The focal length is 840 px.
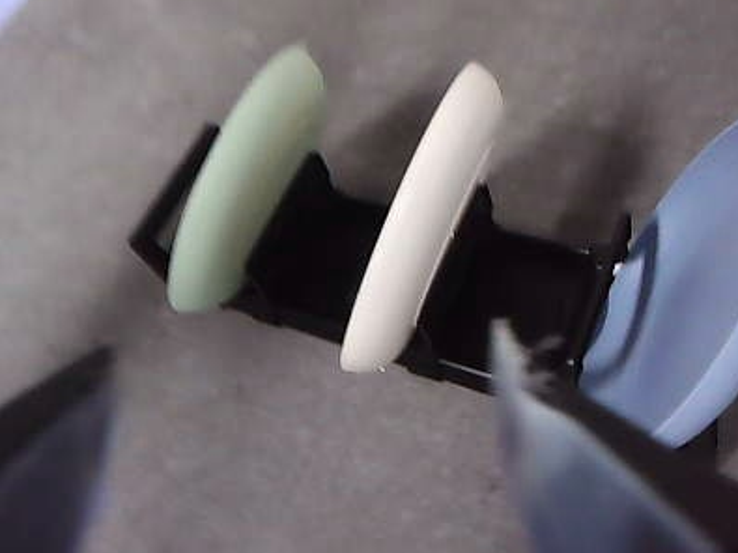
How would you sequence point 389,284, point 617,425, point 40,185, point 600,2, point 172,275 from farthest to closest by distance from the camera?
point 40,185 > point 600,2 > point 172,275 > point 389,284 > point 617,425

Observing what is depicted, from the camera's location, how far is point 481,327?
1.859ft

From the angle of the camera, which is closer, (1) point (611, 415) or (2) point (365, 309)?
(1) point (611, 415)

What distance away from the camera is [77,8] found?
0.94 m

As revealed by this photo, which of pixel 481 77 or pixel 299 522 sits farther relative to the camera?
pixel 299 522

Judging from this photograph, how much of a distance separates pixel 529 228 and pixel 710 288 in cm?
16.2

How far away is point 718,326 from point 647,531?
1.214 feet

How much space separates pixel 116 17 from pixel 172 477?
0.55 m

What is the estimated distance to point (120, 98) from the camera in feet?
2.70

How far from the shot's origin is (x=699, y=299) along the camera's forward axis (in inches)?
18.62

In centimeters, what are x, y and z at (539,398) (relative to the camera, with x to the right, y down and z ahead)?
(2.3, 1.6, 11.7)

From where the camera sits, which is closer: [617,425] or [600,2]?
[617,425]

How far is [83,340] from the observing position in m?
0.68

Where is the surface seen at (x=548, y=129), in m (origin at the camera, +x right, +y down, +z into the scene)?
(0.136, -0.112, 0.643)

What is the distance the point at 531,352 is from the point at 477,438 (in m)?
0.06

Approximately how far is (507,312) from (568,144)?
0.486 feet

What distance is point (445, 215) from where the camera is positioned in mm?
429

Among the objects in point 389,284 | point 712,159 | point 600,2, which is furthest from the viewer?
point 600,2

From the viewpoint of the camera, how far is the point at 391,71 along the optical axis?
0.73 m

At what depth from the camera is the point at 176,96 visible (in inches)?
31.45

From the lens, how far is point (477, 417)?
21.55 inches

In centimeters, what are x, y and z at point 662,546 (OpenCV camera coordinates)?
(2.9, 2.7, 9.0)

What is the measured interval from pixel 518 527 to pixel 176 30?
60.3cm
